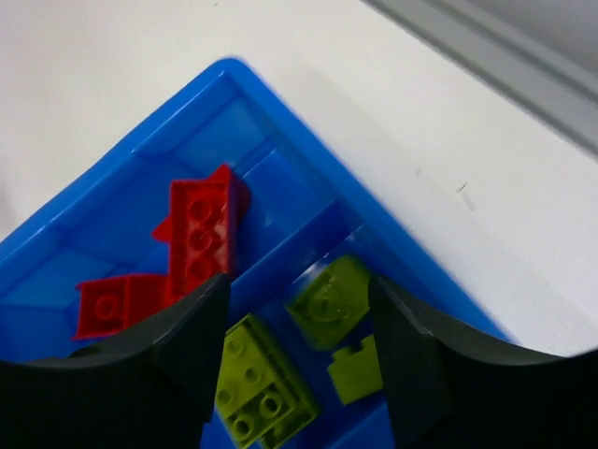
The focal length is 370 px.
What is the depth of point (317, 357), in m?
0.202
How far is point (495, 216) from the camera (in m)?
0.214
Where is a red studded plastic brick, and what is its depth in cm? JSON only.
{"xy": [202, 205], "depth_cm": 20.2}
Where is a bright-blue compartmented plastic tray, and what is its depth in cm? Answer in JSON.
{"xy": [231, 100], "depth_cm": 20.4}
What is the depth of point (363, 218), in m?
0.144
